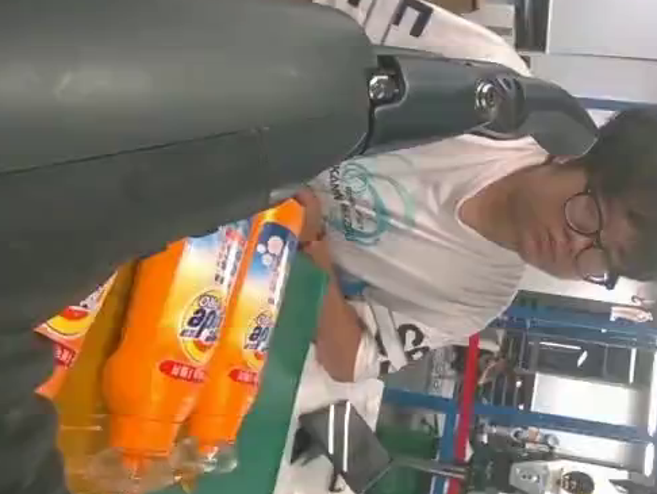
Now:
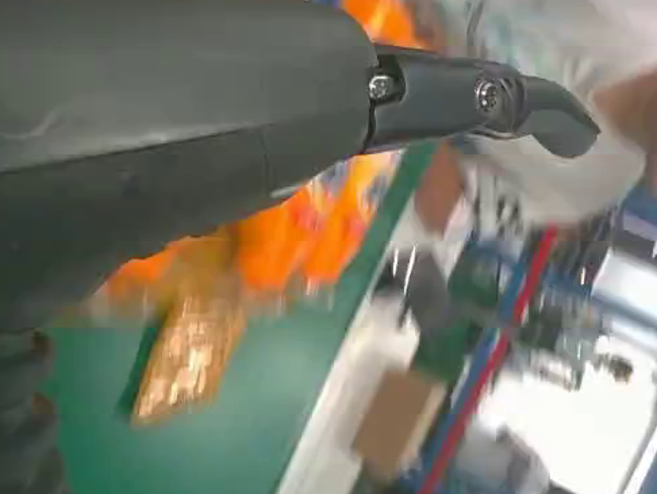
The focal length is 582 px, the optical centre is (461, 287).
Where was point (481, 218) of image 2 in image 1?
[388, 352]
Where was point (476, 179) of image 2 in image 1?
[372, 315]
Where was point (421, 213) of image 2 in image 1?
[324, 361]
